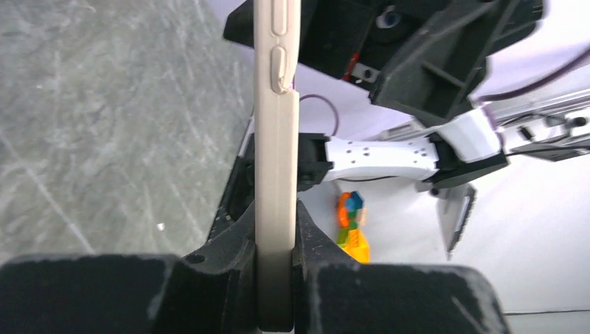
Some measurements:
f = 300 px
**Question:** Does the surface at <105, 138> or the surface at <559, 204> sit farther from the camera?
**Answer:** the surface at <559, 204>

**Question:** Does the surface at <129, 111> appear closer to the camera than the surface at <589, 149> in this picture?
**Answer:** yep

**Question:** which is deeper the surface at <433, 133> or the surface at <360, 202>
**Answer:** the surface at <360, 202>

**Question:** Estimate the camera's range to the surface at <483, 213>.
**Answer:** approximately 1259 mm

